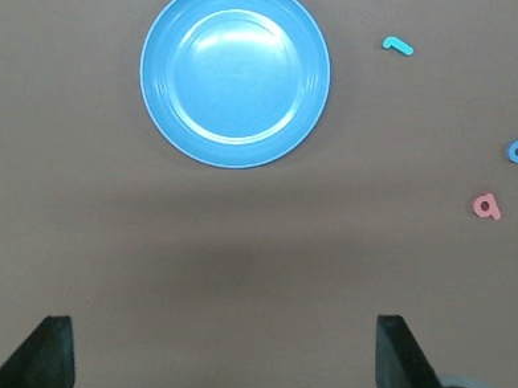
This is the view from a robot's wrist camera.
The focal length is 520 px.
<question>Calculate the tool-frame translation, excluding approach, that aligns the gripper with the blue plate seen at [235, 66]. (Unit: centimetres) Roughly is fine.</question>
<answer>2 to the left; 10 up</answer>
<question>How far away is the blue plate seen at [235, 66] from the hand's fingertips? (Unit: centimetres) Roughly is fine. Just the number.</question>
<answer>41</answer>
